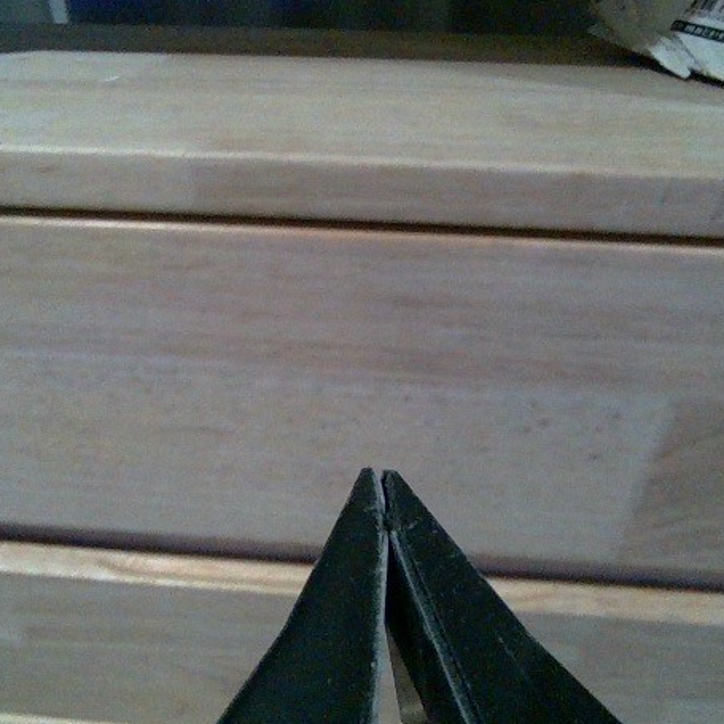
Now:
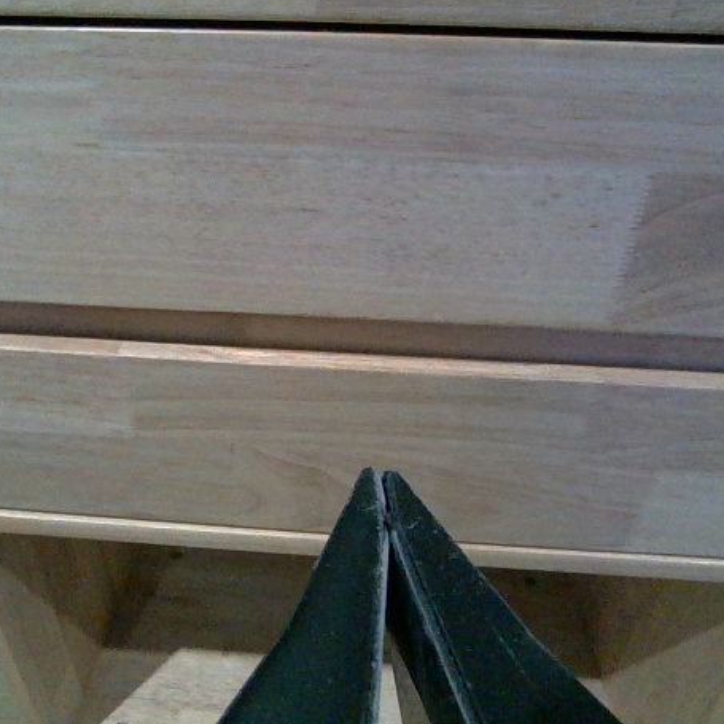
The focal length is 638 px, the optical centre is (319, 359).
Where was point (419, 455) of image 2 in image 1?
hidden
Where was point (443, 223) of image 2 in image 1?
[391, 448]
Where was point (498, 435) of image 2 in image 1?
hidden
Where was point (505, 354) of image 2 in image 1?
hidden
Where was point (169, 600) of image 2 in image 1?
hidden
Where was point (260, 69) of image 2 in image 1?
[126, 270]
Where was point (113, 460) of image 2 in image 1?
[4, 666]
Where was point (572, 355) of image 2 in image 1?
[565, 577]
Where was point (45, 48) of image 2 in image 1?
out of view
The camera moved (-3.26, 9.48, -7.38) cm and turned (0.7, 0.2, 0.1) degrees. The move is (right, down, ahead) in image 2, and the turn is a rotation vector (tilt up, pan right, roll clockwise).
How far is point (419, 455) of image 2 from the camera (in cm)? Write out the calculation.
In image 1: hidden, so can't triangulate
Depth ≈ 36.4 cm
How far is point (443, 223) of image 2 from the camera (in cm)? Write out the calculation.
In image 1: (391, 448)
Lens distortion: small
With the camera's turn undone = (391, 448) rotated by (-0.7, -0.2, -0.1) degrees = (389, 456)
Disparity in y = 456 - 223 = 233 px
Pixels from centre = 456 - 359 = 97 px
Depth = (focal length · move down - pixels from centre · move ahead) / disparity = (638 · 9.48 - 97 · (-7.38)) / 233 = (6048.24 - (-715.86)) / 233 = 6764.1 / 233 = 29.0 cm
